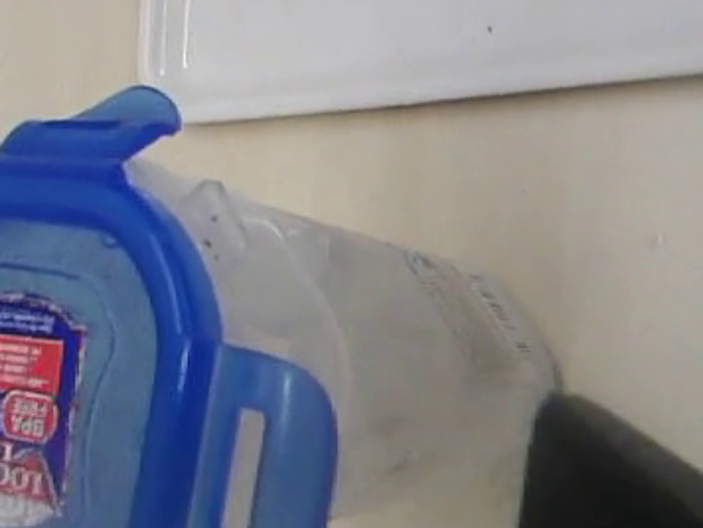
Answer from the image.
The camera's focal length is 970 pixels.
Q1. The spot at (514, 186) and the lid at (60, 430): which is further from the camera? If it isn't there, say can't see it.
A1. spot at (514, 186)

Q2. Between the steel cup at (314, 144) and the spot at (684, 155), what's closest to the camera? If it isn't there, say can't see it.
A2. can't see it

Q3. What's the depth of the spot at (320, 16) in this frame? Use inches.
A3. 13.6

